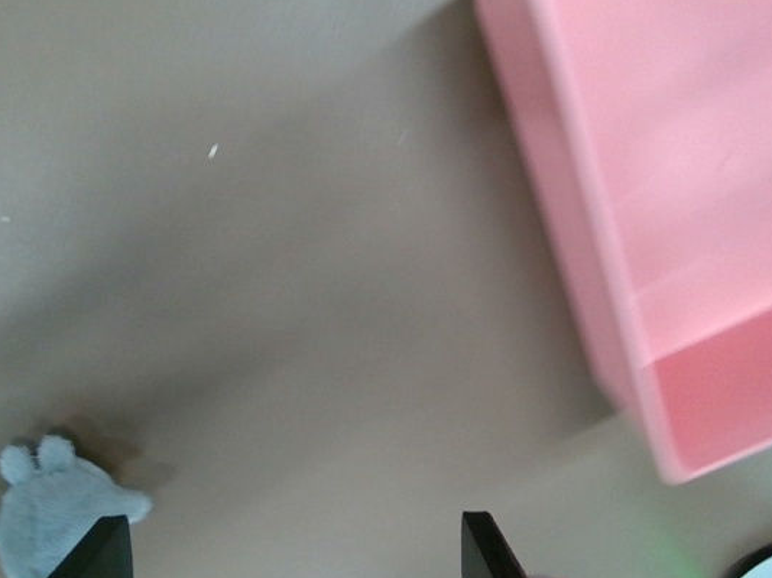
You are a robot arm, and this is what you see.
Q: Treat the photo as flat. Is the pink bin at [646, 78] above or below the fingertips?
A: The pink bin at [646, 78] appears above the fingertips in the photo.
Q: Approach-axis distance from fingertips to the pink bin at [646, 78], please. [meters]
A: Close to 0.190 m.
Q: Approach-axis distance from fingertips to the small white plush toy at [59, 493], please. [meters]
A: Close to 0.235 m.
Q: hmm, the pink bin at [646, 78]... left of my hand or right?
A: Right, no doubt.
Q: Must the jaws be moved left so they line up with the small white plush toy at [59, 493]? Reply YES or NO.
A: YES
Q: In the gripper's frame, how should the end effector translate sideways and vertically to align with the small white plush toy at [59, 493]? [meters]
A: It's 0.188 m left and 0.096 m down.
